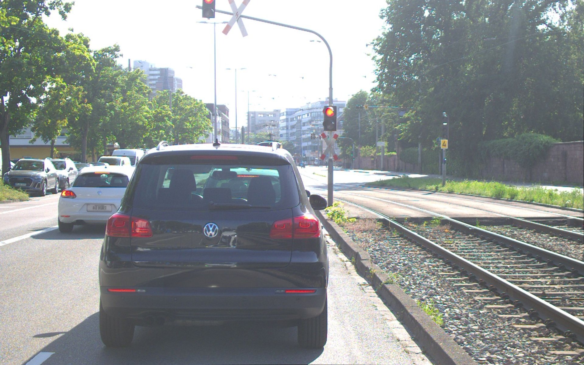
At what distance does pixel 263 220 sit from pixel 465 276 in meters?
6.82

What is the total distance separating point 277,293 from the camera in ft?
24.8

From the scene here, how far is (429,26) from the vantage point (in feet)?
240

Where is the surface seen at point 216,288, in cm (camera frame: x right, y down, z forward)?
(-54, 80, 760)

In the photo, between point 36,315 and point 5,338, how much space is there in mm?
1339

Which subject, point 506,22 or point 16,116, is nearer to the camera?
point 16,116

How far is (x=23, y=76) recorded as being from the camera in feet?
163

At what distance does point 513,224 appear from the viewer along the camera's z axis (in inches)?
989

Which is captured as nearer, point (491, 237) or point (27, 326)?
point (27, 326)

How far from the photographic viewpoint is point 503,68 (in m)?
70.7

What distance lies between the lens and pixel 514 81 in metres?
67.6

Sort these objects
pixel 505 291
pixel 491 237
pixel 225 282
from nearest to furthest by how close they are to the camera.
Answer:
1. pixel 225 282
2. pixel 505 291
3. pixel 491 237

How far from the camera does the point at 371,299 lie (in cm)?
1196

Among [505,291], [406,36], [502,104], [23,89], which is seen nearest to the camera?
[505,291]

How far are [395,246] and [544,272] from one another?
450cm

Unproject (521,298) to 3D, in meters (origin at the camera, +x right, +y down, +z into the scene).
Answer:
(2.54, 1.30, 11.44)

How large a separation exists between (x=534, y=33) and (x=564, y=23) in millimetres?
3157

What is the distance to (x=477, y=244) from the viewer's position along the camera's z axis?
1955cm

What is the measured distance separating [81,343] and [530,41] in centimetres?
6287

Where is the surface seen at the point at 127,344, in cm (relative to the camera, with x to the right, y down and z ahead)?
(-128, 130, 821)

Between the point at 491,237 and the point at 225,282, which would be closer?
the point at 225,282

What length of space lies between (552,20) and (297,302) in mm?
65534

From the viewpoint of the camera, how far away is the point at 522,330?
31.6 ft
